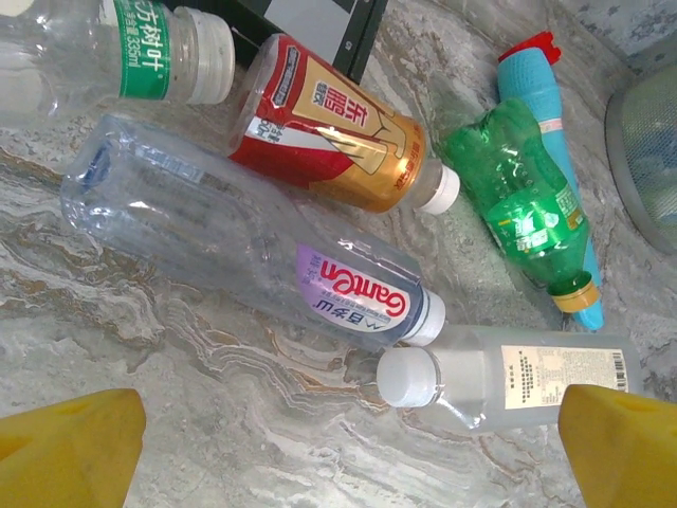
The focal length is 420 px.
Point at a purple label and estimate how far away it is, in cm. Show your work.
Pixel: (349, 288)
Endpoints: (333, 322), (357, 271)
Apparent span = sqrt((357 - 333)^2 + (322 - 271)^2) = 56 px
Real span: about 2.6 cm
Distance = focal length * real span / apparent span = 420 * 2.6 / 56 = 19.5 cm
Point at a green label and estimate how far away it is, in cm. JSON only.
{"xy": [136, 48], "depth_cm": 16.3}
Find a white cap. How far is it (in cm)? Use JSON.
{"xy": [406, 377], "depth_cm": 20.7}
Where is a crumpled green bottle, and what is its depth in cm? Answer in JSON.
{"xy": [525, 206], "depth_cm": 27.6}
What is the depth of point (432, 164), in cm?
24.0
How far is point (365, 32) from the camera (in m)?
0.235
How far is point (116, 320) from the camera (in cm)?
18.1
